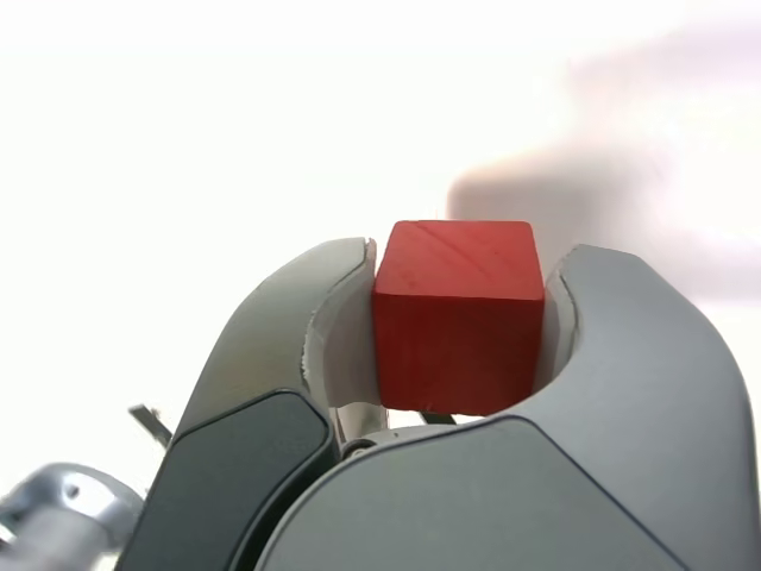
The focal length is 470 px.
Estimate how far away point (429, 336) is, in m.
0.111
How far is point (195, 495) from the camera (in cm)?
6.2
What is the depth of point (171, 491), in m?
0.062
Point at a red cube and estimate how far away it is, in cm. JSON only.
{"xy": [442, 342], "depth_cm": 11.2}
